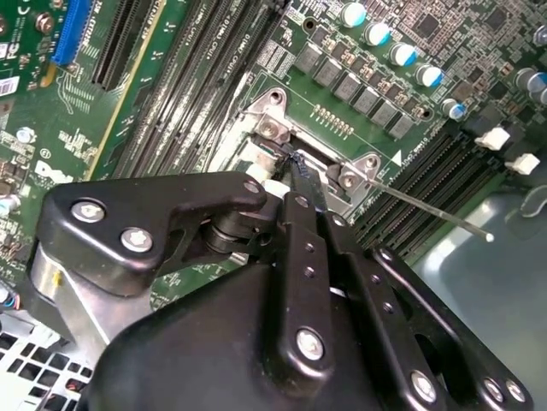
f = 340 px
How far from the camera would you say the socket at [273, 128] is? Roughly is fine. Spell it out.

Sixteen centimetres

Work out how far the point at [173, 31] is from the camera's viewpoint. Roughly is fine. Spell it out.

Thirteen centimetres

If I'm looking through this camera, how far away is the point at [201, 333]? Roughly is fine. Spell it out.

Six centimetres

